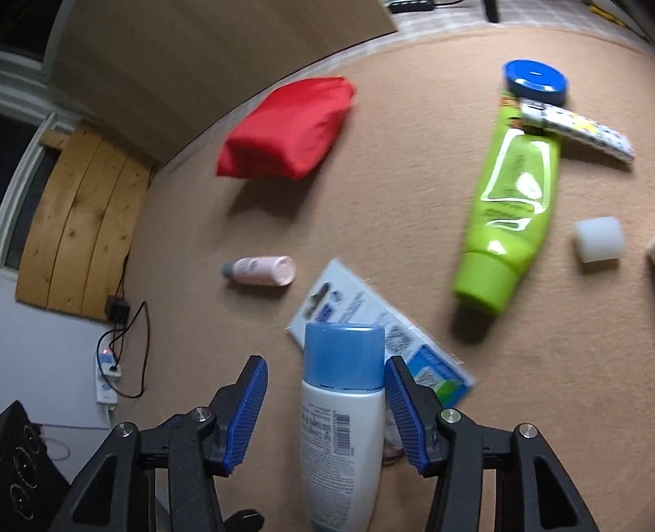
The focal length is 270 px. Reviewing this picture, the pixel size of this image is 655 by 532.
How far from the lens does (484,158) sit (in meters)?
0.138

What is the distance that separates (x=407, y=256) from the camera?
0.151 m

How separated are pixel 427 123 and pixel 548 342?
158 mm

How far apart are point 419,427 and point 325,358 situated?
56mm

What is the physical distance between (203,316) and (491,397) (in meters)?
0.253

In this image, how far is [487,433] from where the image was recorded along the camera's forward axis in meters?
0.064

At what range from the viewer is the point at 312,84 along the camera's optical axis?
0.204 meters

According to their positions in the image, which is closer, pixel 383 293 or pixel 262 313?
pixel 383 293

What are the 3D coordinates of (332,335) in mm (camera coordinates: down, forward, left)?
(30, 116, -2)

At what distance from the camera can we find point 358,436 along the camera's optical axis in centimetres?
10.6

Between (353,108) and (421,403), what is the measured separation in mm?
230

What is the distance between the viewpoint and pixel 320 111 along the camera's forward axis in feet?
0.606

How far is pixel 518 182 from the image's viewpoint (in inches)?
4.33

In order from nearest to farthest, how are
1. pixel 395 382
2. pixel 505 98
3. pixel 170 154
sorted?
pixel 395 382 < pixel 505 98 < pixel 170 154

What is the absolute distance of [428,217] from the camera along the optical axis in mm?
150

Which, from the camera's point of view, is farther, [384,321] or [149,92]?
[149,92]

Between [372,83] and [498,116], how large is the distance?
124mm

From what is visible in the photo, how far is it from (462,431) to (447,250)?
9.8 centimetres

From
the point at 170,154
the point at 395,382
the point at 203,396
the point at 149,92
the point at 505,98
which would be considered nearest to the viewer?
the point at 395,382

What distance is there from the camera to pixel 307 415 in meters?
0.118

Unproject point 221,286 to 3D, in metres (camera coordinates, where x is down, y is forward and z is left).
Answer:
(0.018, 0.245, 0.100)

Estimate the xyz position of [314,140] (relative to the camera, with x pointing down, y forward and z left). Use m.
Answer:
(-0.090, 0.181, 0.009)

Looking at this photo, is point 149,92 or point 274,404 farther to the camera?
point 149,92
